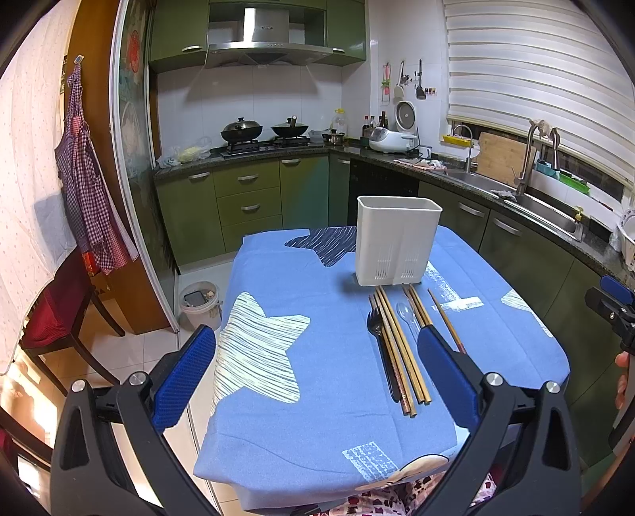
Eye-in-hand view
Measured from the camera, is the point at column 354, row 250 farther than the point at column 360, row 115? nope
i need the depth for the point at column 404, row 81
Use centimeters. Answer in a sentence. As far as I can tell, the point at column 404, row 81 is 145.1 centimetres from the camera.
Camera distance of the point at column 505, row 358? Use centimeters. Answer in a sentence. In this image, the depth of the point at column 505, row 358 is roughly 28.0 centimetres.
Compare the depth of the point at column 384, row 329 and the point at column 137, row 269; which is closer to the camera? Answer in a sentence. For the point at column 384, row 329 versus the point at column 137, row 269, closer to the camera is the point at column 384, row 329.
